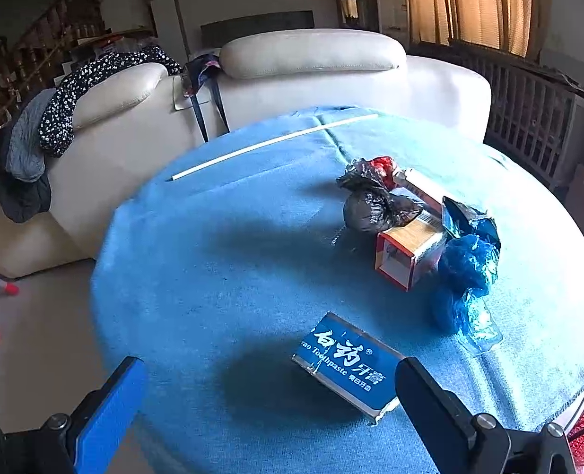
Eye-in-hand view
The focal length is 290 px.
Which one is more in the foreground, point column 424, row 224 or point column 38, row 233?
Point column 424, row 224.
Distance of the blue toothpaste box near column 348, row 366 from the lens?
18.9 centimetres.
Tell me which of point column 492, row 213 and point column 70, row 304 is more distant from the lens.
Point column 70, row 304.
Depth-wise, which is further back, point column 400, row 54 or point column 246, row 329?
Point column 400, row 54.
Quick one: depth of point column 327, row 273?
31.6 centimetres.
